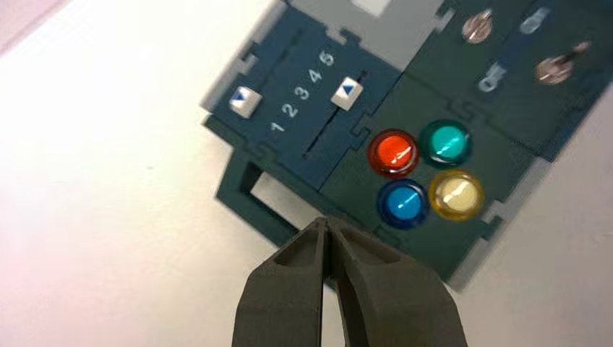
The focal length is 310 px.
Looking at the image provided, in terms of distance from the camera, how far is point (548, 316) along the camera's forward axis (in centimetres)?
21.5

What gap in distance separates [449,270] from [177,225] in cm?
25.0

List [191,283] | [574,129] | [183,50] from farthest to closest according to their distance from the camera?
[183,50] → [191,283] → [574,129]

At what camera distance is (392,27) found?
0.718 feet

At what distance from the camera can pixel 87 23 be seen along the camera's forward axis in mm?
356

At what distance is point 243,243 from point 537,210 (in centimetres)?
23.7

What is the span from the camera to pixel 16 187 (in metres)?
0.351

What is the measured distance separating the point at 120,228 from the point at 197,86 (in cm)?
16.9

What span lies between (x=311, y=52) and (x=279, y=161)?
0.272ft

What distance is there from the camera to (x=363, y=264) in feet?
0.288

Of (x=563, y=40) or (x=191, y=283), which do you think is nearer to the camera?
(x=563, y=40)

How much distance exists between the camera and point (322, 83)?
0.732 feet

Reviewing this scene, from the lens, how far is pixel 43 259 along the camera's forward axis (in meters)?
0.335

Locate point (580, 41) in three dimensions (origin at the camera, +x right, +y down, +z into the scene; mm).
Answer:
(174, -85, 197)

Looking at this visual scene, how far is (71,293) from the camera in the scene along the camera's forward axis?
321 millimetres

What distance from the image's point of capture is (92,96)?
1.134 ft

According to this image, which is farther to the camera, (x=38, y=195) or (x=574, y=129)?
(x=38, y=195)

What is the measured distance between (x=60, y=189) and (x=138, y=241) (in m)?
0.114

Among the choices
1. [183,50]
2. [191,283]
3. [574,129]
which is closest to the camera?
[574,129]

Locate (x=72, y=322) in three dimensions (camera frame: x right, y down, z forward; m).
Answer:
(-0.236, 0.150, 0.314)

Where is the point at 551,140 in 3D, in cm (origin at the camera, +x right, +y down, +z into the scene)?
(15.5, -2.2, 19.5)

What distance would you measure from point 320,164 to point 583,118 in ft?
0.549
